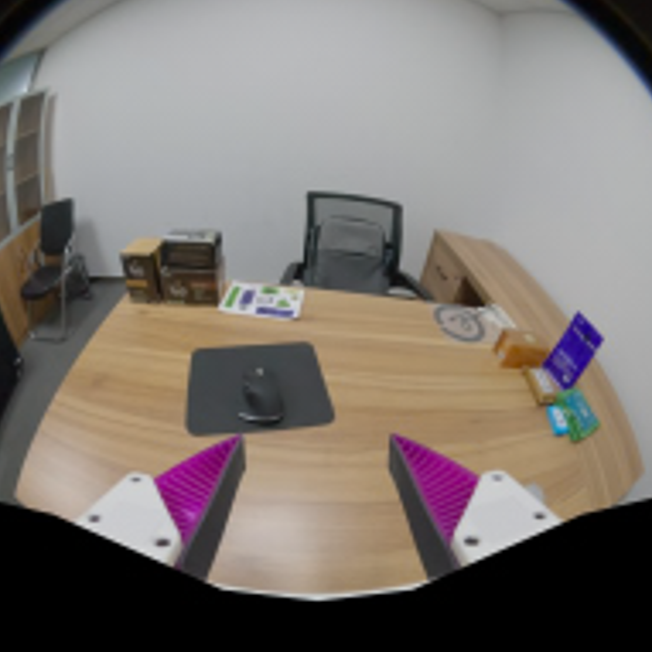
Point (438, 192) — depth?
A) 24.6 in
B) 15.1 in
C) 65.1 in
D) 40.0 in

C

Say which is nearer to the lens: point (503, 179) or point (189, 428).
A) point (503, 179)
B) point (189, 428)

B

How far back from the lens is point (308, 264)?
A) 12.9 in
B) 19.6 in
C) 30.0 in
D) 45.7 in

D

